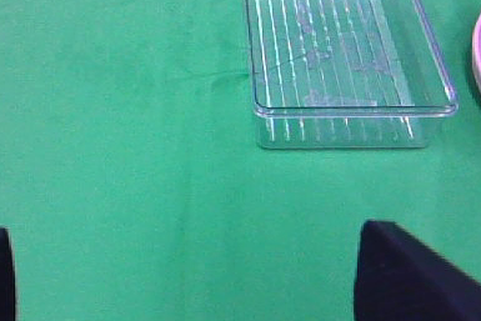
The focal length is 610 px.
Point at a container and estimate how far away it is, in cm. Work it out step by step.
Pixel: (347, 66)
Opposite edges: (250, 51), (433, 37)
Size in the image = sqrt((433 - 250)**2 + (51 - 37)**2) = 184 px
True size ~ 13.9 cm
Distance = focal length * true size / size in the image = 610 * 13.9 / 184 = 46.1 cm
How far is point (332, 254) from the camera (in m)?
0.388
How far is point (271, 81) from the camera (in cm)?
48.6
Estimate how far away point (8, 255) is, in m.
0.115
